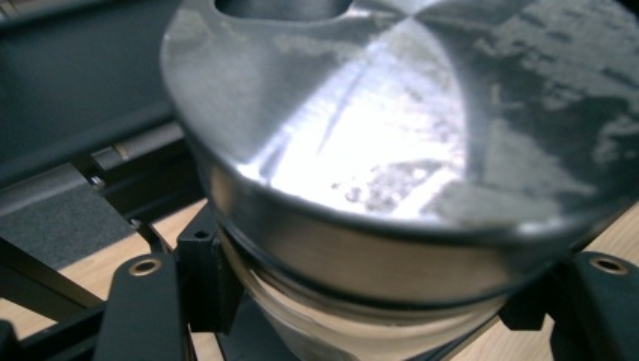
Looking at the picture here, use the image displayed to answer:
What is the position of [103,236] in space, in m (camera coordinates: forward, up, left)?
(1.278, -0.221, 0.852)

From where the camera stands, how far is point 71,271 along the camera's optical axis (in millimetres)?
395

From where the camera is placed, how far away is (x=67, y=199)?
55.25 inches

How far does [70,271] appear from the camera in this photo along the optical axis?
1.295 feet

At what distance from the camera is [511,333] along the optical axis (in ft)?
1.080

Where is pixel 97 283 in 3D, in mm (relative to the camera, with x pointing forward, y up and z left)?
(382, -121, 262)

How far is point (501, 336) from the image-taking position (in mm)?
328

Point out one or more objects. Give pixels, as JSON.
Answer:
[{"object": "metal-lidded jar", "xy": [392, 151]}]

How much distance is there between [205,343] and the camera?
1.059 ft

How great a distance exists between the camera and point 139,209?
8.81 inches

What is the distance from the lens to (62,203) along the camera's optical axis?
1387mm
